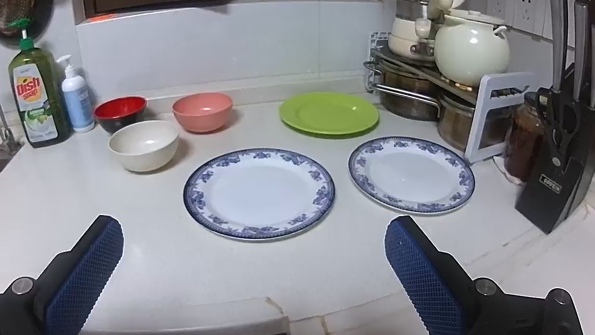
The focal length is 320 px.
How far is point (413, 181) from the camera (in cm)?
46.5
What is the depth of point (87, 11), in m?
0.699
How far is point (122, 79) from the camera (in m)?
0.731
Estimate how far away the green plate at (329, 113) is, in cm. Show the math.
Real span ~ 22.3 cm
Opposite edges: (278, 112), (379, 116)
Span in pixels = sqrt((379 - 278)**2 + (116 - 112)**2) = 101 px
Depth = focal length * real span / span in pixels = 320 * 22.3 / 101 = 70.7 cm
